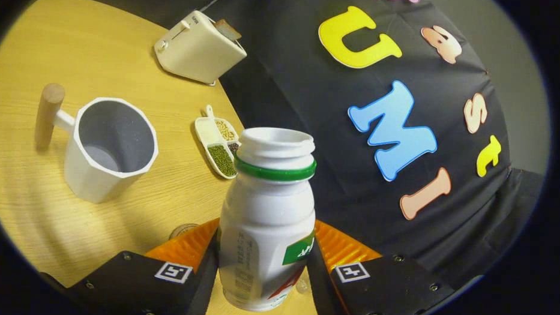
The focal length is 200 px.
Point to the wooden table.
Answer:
(57, 52)

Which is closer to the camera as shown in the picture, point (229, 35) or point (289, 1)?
point (229, 35)

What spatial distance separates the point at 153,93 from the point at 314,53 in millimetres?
562

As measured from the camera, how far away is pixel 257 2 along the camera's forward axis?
22.41 inches

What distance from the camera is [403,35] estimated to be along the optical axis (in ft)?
1.685

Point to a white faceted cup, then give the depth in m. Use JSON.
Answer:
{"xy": [112, 150], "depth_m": 0.152}

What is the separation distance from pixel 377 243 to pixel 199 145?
0.857 meters

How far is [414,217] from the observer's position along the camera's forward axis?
676mm

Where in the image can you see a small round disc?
(182, 230)

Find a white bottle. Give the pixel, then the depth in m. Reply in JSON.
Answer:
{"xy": [267, 219], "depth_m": 0.083}

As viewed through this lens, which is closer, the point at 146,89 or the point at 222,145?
the point at 146,89

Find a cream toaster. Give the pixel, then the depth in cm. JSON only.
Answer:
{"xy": [200, 46], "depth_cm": 32.0}

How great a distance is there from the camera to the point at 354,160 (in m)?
0.680

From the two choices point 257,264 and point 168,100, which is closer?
point 257,264

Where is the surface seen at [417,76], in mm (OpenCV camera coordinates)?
(534, -334, 551)

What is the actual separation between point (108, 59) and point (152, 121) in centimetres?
17.8

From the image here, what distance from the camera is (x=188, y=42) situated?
0.302 metres

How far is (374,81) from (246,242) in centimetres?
71.2

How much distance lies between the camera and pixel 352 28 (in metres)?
0.550

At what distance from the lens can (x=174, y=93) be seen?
0.358 meters

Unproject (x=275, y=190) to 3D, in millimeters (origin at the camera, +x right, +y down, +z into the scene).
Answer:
(-2, 16, 83)

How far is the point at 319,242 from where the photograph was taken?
106 mm
